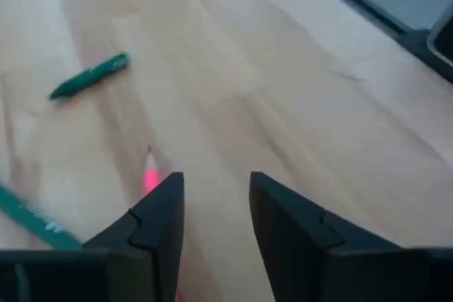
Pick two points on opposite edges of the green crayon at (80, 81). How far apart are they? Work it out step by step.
Real size: about 5.0 cm
Edges: (49, 98), (127, 57)
Apparent size = sqrt((127 - 49)^2 + (98 - 57)^2) = 88 px
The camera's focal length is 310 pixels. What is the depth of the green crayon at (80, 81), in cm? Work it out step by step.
Depth = focal length * real size / apparent size = 310 * 5.0 / 88 = 17.6 cm
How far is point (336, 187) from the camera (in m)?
0.134
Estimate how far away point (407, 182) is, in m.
0.134
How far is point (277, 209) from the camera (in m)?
0.080
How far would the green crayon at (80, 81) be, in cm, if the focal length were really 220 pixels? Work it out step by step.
Depth = focal length * real size / apparent size = 220 * 5.0 / 88 = 12.5 cm
